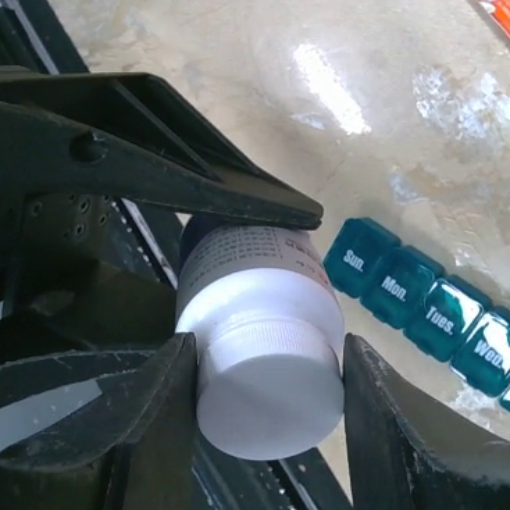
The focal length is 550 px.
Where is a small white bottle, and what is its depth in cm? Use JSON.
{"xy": [259, 306], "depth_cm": 14.6}
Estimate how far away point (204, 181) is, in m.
0.158
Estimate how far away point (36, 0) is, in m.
0.424
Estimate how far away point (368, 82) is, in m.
0.302
